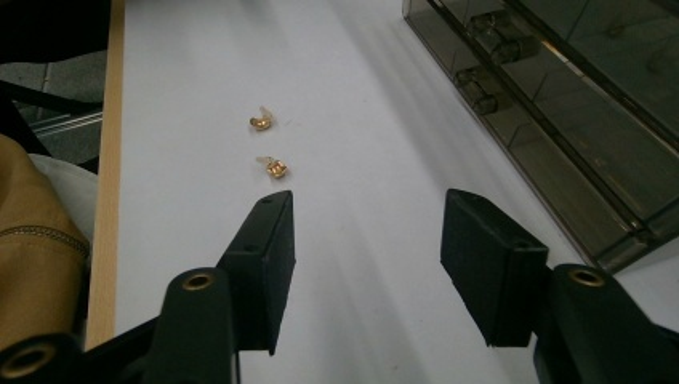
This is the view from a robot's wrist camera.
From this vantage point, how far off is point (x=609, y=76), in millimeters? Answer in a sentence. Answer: Along the camera's viewing axis, point (x=609, y=76) is 129 millimeters out.
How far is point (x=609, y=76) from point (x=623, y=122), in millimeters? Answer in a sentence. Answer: From point (x=609, y=76) to point (x=623, y=122) it is 18 millimeters.
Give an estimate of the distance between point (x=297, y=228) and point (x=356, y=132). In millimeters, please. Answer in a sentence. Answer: Point (x=297, y=228) and point (x=356, y=132) sit about 74 millimeters from each other.
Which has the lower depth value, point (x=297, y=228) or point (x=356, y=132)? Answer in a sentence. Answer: When point (x=297, y=228) and point (x=356, y=132) are compared by distance to the camera, the closer is point (x=297, y=228).
